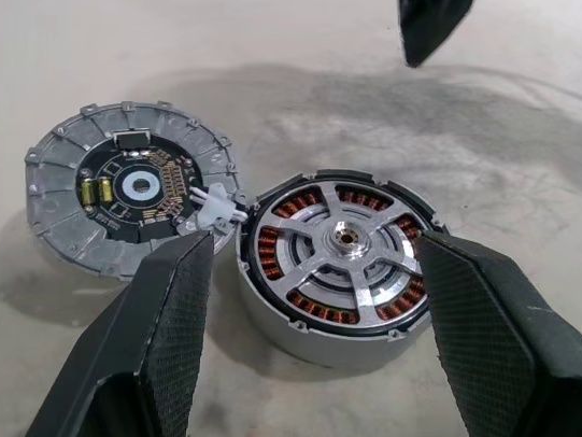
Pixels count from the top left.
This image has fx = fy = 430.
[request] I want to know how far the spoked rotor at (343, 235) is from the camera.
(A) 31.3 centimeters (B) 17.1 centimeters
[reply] (B) 17.1 centimeters
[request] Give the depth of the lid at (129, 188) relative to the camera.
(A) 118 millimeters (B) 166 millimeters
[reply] (B) 166 millimeters
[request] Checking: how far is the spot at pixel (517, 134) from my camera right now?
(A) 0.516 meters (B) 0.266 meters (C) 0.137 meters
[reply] (B) 0.266 meters
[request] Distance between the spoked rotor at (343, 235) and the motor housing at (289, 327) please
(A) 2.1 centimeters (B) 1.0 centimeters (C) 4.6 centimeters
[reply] (C) 4.6 centimeters
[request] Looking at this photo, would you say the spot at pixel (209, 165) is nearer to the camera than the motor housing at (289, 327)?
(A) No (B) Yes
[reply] (A) No
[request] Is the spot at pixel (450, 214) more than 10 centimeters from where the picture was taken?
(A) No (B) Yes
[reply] (B) Yes
